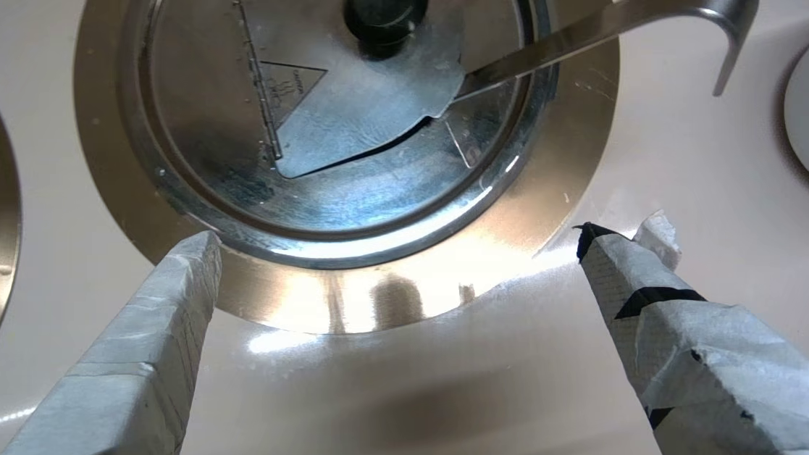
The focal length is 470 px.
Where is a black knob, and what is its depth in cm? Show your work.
Location: (383, 20)
Edge pixels: (347, 24), (417, 24)
Size in the image = 417 - 347 = 70 px
True size ≈ 3.8 cm
Depth = focal length · true size / size in the image = 470 · 3.8 / 70 = 25.5 cm
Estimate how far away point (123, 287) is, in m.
0.249
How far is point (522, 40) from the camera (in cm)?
25.0
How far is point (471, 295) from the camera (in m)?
0.240
